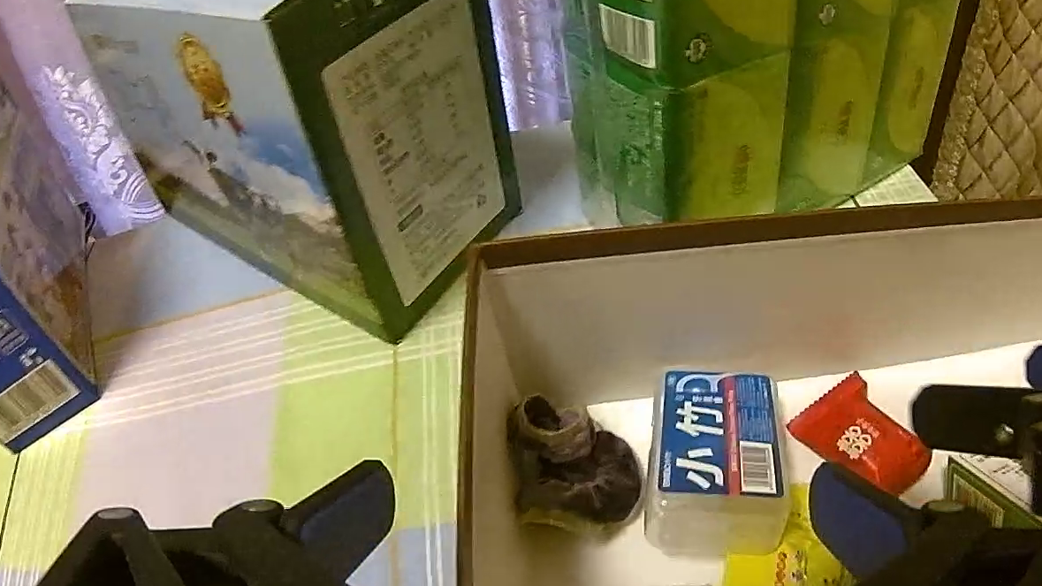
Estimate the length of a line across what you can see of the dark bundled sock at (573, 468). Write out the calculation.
True size ~ 5.2 cm
Edge pixels: (568, 529), (578, 409)
Size in pixels = sqrt((578 - 568)**2 + (529 - 409)**2) = 120 px
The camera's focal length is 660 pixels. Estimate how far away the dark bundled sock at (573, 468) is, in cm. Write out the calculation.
Depth = focal length * true size / size in pixels = 660 * 5.2 / 120 = 28.6 cm
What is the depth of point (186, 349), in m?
0.359
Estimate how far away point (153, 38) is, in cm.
25.3
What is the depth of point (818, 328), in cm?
29.2
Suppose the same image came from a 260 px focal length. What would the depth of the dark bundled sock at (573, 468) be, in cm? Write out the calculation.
Depth = focal length * true size / size in pixels = 260 * 5.2 / 120 = 11.3 cm
